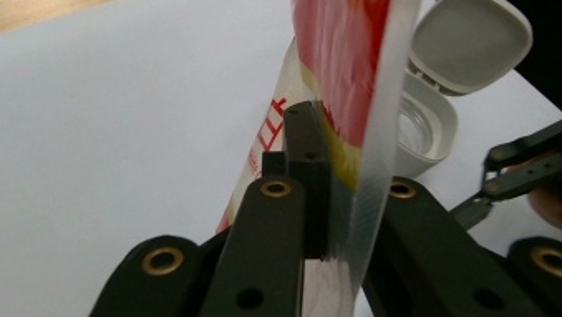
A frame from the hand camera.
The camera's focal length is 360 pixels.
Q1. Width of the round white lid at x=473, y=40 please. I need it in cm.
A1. 7.6 centimetres.

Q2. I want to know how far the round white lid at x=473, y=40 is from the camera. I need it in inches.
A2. 10.4 inches.

